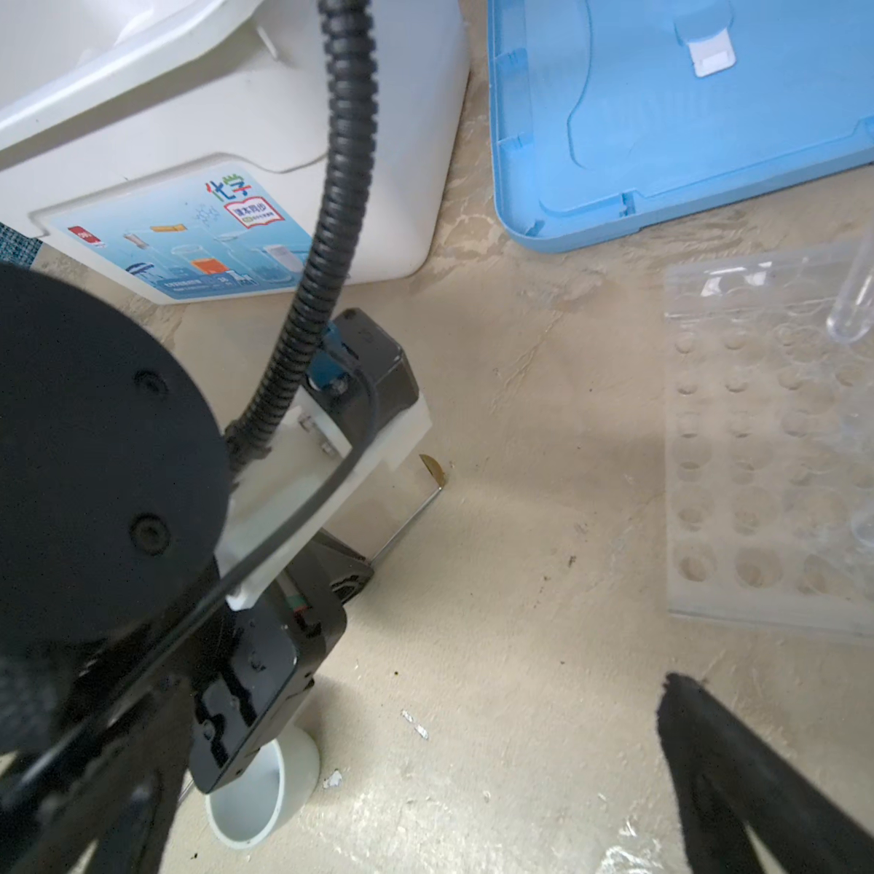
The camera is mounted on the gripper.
Along the image's vertical axis, the white bin at [220, 190] is displaced from the thin metal rod at [411, 514] in this direction: up.
If the thin metal rod at [411, 514] were picked up and set down at the white bin at [220, 190], it would have traveled across the image to the left.
In image coordinates, the gripper lies on the following side of the blue lid at [719, 137]: left.
